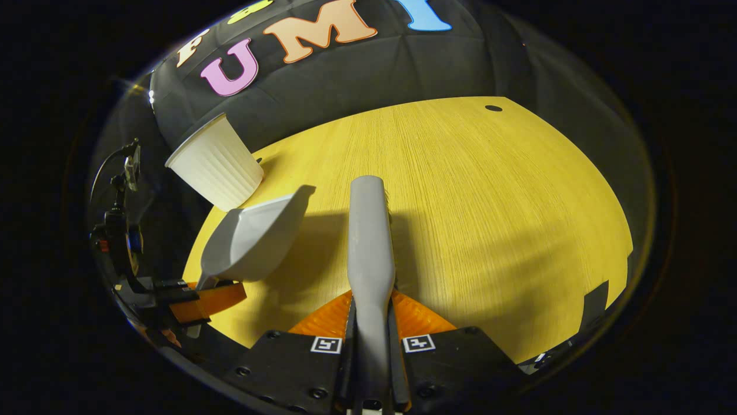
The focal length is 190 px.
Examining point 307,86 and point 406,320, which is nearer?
point 406,320

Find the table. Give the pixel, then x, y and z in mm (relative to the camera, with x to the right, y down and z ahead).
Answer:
(493,201), at (159, -9, 203)

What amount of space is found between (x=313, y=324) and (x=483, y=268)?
6.51 inches

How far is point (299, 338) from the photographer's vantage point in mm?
68

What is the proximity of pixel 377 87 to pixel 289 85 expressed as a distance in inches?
12.00

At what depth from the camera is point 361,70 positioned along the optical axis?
46.7cm

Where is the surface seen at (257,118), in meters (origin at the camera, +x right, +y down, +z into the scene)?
(-0.414, -0.380, 0.548)

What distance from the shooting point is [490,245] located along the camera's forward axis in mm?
170

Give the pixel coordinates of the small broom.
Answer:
[370,242]

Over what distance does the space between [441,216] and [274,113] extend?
68.0cm

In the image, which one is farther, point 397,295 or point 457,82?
point 457,82

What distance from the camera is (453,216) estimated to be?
0.684ft

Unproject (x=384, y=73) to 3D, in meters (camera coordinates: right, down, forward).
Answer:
(0.052, -0.504, 0.475)

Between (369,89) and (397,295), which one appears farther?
(369,89)

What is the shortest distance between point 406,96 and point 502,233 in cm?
61.4

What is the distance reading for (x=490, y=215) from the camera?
192mm

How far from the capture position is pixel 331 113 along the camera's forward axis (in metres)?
0.604

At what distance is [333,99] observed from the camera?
0.552 metres

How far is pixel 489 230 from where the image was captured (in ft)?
0.595
